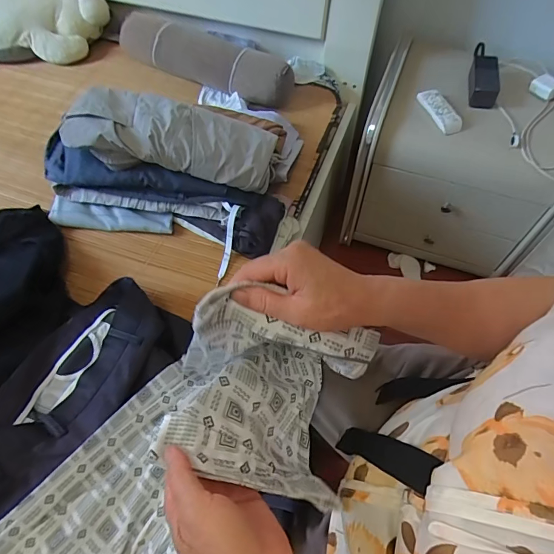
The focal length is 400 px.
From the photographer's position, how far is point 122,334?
58.5cm

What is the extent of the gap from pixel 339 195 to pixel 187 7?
0.898 m

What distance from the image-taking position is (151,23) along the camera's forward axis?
3.616 ft

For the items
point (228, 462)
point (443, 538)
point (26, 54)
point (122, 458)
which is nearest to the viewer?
point (443, 538)

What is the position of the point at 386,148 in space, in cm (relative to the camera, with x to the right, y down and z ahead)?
(25.3, -29.8, 93.3)

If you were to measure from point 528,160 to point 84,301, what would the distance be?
94.7 centimetres

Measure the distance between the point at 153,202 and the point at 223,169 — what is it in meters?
0.159

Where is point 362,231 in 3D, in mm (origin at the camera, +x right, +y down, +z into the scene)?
(247, -131, 1168)

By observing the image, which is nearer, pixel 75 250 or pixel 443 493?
pixel 443 493

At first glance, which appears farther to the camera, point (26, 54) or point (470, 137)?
point (26, 54)

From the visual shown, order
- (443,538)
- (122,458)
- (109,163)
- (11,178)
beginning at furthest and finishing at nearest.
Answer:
1. (11,178)
2. (109,163)
3. (122,458)
4. (443,538)

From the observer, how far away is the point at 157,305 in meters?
0.715

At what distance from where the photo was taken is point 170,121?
0.716 m

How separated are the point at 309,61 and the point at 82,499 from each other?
1038mm

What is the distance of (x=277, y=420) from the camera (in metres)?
0.413

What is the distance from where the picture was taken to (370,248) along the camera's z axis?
129.2 cm

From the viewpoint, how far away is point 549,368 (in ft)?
0.845

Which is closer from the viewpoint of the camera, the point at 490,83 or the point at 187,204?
the point at 187,204

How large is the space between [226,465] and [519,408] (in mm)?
221

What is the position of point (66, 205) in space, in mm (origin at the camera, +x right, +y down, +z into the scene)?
(-418, -143, 802)

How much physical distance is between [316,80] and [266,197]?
19.22 inches

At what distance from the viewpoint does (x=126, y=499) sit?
0.496 m

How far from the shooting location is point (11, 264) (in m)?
0.683
